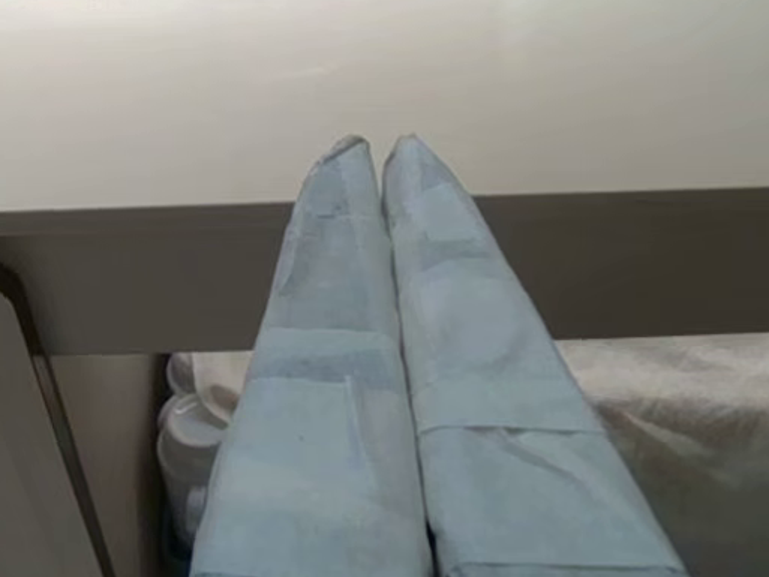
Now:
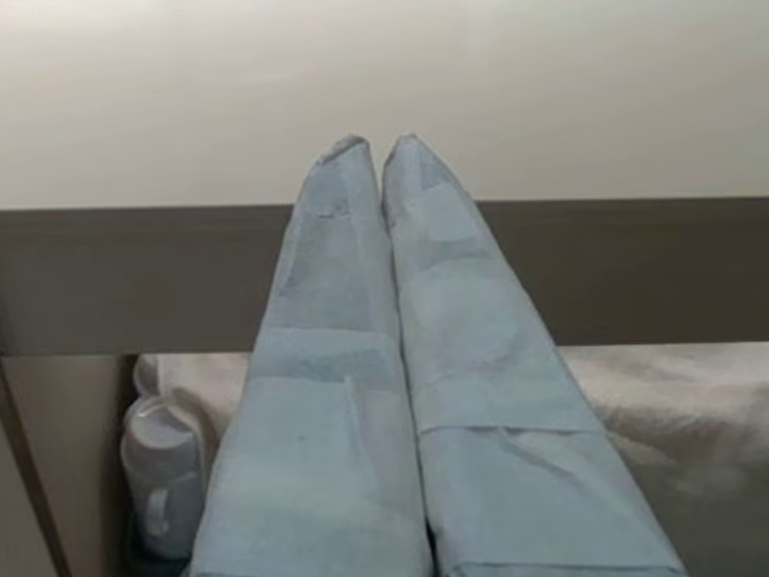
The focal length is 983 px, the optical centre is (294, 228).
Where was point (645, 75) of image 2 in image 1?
[695, 65]
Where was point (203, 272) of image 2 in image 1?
[258, 268]
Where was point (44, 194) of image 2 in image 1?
[99, 192]
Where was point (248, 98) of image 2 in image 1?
[296, 93]
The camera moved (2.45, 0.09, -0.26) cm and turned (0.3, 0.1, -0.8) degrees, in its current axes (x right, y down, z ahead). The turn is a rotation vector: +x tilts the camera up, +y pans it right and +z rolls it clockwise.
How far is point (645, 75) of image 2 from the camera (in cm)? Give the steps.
Match in image 1: (695, 65)
Lens distortion: small
Corrected for the turn = (695, 65) rotated by (-0.3, -0.1, 0.8) degrees = (695, 76)
Shift in x = 695 − 645 = 50 px
Pixels from centre = 695 − 294 = 401 px
Depth = (focal length × move right − pixels from centre × move ahead) / shift = (983 × 2.45 − 401 × (-0.26)) / 50 = (2408.35 − (-104.26)) / 50 = 2512.61 / 50 = 50.3 cm
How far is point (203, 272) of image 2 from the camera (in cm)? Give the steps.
Match in image 1: (258, 268)
Lens distortion: small
Corrected for the turn = (258, 268) rotated by (-0.3, -0.1, 0.8) degrees = (256, 273)
Shift in x = 256 − 203 = 53 px
Pixels from centre = 256 − 294 = -38 px
Depth = (focal length × move right − pixels from centre × move ahead) / shift = (983 × 2.45 − (-38) × (-0.26)) / 53 = (2408.35 − 9.88) / 53 = 2398.47 / 53 = 45.3 cm
